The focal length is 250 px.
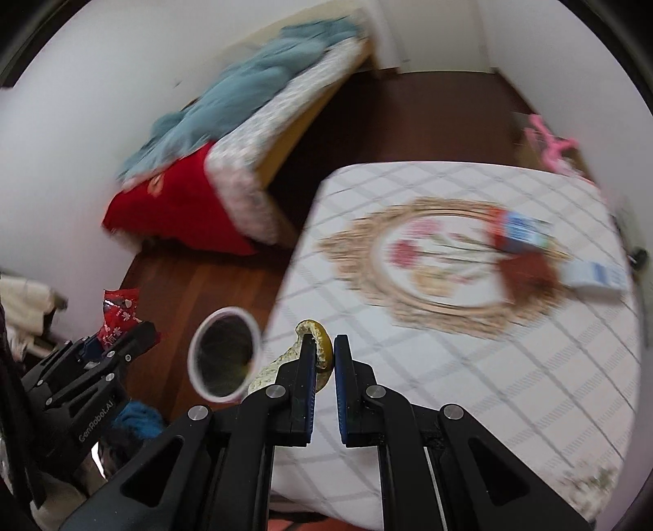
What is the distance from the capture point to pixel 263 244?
3.428 feet

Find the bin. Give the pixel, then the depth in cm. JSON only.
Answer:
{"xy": [224, 355], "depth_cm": 68.8}

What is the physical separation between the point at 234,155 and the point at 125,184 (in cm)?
98.4

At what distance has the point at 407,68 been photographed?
1.619 metres

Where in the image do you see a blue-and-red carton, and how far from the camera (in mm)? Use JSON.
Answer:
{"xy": [518, 232], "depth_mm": 241}

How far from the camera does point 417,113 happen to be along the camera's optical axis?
1.229 metres

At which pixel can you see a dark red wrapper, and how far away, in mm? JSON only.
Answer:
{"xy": [526, 274], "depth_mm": 240}

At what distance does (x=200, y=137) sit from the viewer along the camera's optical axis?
0.696m

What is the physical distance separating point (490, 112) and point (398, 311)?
1.582m

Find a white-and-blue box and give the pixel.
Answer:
(595, 278)

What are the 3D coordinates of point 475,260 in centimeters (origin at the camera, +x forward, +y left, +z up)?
(28.2, -19.3, 2.3)

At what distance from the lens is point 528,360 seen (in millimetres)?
201

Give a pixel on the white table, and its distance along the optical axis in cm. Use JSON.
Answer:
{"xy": [469, 368], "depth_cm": 22.8}

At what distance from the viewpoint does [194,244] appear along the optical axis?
1062 mm

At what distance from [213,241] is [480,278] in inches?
38.62

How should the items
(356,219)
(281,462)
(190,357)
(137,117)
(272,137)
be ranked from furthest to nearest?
(137,117) → (272,137) → (190,357) → (356,219) → (281,462)

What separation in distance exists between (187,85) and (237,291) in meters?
2.095

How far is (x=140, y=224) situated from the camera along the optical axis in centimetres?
113.9

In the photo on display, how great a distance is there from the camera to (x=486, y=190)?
0.322m

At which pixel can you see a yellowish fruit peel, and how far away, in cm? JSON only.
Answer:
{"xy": [326, 351], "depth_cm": 11.4}

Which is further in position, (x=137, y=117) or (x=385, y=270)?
(x=137, y=117)

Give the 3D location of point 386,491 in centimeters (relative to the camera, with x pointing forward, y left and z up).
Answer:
(4.3, -1.5, -5.1)

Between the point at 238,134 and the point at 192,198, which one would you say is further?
the point at 192,198
